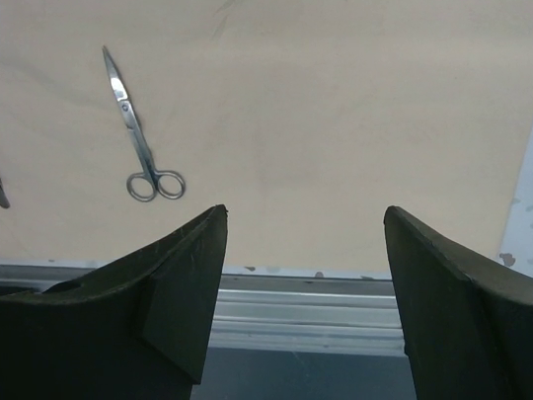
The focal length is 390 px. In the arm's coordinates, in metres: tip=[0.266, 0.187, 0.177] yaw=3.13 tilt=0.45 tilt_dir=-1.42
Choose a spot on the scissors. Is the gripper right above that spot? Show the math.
Scissors: pixel (150, 175)
Going straight down, the gripper lands at: (324, 103)
Gap right in the picture ~ -0.151 m
Gap up in the picture ~ -0.067 m
Picture right, in the arm's axes = (cos(yaw), sin(yaw)) = (cos(3.13), sin(3.13)) = (-1.000, 0.012)
Picture up, in the arm's axes = (-sin(yaw), cos(yaw)) = (-0.012, -1.000)
Move = gap right * picture right + gap up * picture up = -0.151 * (-1.000, 0.012) + (-0.067) * (-0.012, -1.000) = (0.152, 0.065) m
New position = tip + move = (0.266, 0.187) + (0.152, 0.065) = (0.418, 0.252) m
Distance to move = sqrt(0.152**2 + 0.065**2) = 0.165 m
Lined up (within 0.02 m)? 0.165 >= 0.02, so no
